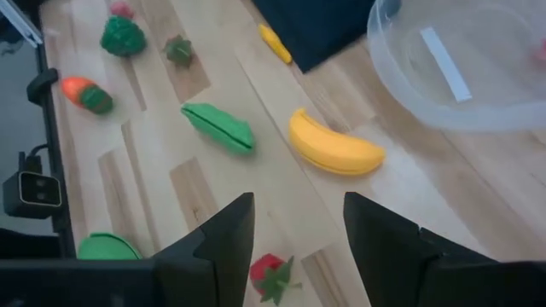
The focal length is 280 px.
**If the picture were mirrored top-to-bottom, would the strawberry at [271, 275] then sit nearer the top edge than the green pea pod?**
yes

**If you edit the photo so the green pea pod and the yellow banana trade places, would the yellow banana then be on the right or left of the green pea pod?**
left

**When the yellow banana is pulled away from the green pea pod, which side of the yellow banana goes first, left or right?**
right

